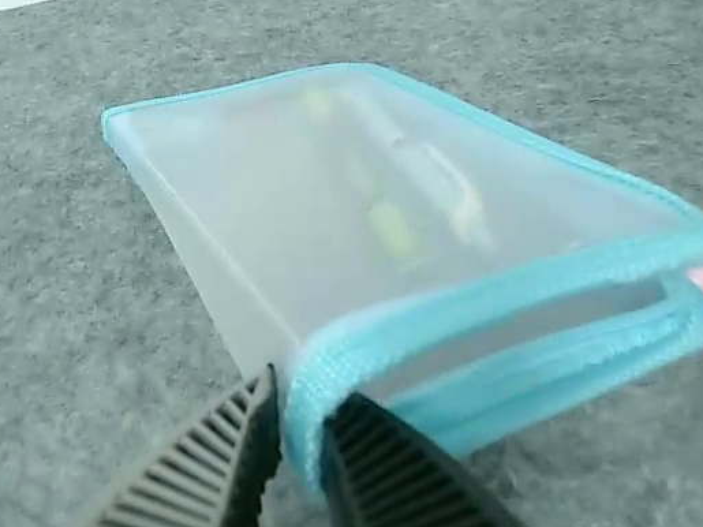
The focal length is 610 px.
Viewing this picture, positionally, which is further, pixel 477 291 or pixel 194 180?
pixel 194 180

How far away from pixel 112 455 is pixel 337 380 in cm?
11.8

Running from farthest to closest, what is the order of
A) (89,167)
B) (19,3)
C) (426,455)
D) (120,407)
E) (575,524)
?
1. (19,3)
2. (89,167)
3. (120,407)
4. (575,524)
5. (426,455)

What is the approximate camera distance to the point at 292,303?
0.18m

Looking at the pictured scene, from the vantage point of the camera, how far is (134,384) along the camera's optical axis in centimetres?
20.9

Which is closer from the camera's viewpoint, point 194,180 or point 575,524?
point 575,524

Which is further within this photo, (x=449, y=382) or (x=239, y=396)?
(x=449, y=382)

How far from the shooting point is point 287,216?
20.9 cm

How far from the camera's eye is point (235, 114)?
0.877ft

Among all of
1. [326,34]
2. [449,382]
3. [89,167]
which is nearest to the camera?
[449,382]

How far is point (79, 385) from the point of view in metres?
0.21

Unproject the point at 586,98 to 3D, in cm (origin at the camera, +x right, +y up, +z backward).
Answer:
(10.5, 7.4, -28.0)

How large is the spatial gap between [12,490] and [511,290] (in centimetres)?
16.5

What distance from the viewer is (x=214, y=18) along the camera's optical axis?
364mm

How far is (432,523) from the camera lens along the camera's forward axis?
0.08 m

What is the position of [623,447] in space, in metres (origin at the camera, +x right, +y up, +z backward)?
(0.080, -0.054, -0.182)

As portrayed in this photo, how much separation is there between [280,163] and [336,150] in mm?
23

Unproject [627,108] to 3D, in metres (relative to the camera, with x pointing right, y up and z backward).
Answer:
(0.121, 0.068, -0.274)

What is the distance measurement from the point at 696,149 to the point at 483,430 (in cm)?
16.9

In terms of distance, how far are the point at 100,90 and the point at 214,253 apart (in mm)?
173

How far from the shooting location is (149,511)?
3.38 inches

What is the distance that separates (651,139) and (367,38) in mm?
157

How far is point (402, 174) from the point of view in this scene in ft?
0.75
